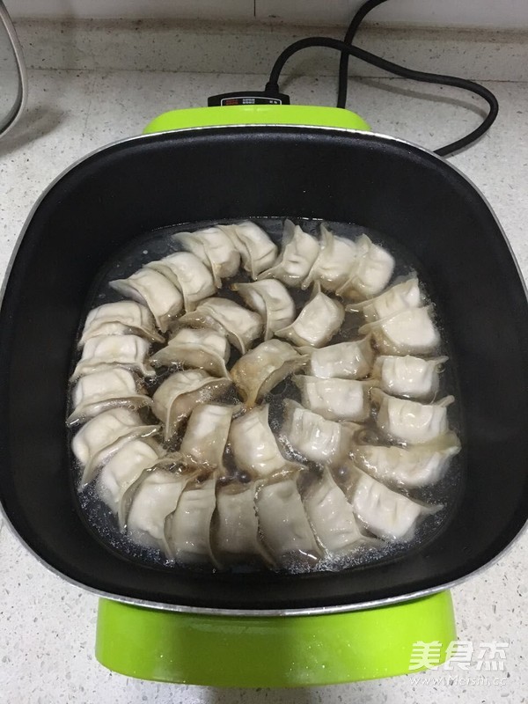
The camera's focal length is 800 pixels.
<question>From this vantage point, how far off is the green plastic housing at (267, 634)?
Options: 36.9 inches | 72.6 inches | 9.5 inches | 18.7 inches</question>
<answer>18.7 inches</answer>
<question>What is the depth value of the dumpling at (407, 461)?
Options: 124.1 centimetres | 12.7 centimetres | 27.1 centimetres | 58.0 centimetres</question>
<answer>58.0 centimetres</answer>
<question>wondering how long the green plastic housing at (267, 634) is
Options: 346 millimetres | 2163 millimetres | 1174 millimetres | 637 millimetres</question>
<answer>346 millimetres</answer>
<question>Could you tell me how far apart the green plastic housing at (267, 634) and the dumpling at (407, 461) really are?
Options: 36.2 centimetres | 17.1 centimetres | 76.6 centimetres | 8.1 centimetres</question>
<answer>17.1 centimetres</answer>
